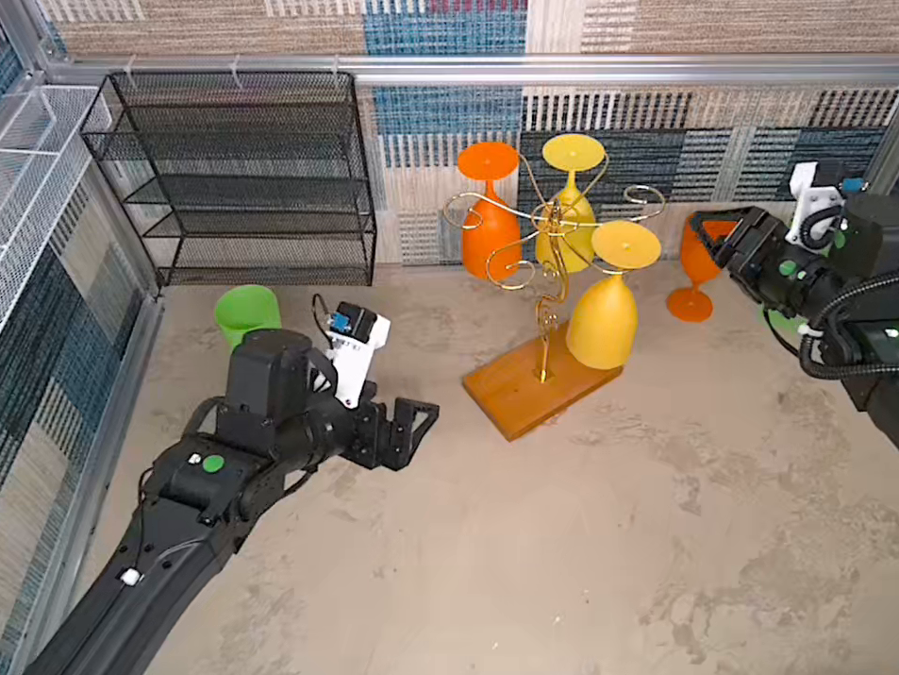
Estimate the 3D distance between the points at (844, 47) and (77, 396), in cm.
119.3
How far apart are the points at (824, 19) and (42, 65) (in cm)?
102.9
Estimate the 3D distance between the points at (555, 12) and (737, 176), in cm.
42.7
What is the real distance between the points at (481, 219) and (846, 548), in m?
0.64
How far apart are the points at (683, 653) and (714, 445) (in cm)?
29.9
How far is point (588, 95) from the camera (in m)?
1.04
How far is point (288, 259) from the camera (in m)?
1.25
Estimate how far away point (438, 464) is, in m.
1.00
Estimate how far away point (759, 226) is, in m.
0.70
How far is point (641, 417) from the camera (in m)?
1.05
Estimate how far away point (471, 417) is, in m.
1.06
